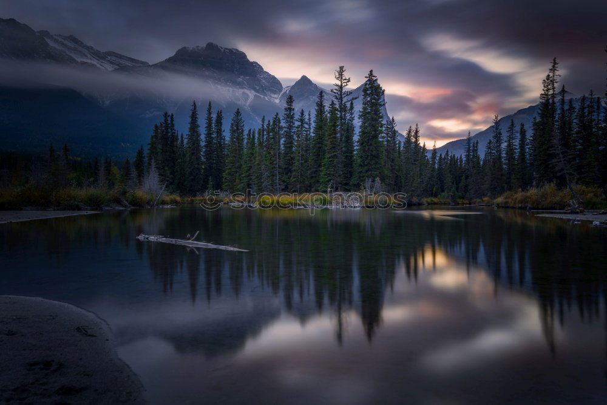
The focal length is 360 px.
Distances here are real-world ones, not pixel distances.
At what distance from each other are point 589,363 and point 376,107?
6149cm

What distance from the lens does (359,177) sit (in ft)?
205

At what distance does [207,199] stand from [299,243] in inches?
2479

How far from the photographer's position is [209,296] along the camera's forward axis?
309 inches

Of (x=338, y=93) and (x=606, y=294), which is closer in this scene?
(x=606, y=294)

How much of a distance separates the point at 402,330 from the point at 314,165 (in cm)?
6154

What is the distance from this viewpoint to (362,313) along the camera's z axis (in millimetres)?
6758

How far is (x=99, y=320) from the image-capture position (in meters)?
6.19

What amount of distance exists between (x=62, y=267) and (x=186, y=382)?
29.2 feet

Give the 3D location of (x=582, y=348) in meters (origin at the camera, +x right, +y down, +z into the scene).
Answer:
(4.00, 2.09, 5.16)

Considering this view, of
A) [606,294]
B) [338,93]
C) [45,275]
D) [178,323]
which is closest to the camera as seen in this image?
[178,323]

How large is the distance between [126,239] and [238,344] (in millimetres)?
14021

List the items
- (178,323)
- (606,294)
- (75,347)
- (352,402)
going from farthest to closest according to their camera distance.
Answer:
(606,294) > (178,323) > (75,347) > (352,402)

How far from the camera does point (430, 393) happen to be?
12.9 ft

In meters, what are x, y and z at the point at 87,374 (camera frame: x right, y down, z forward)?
(-2.49, 1.98, 4.14)

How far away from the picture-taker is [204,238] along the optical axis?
1766 cm

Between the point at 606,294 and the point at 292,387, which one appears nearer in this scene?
the point at 292,387

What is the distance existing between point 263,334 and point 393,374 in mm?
2163

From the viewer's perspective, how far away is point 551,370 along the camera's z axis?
449cm

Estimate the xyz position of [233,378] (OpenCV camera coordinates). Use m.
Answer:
(-0.82, 2.06, 4.20)

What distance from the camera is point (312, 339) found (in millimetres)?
5449

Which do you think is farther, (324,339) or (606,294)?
(606,294)

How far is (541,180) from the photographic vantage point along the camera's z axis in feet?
199
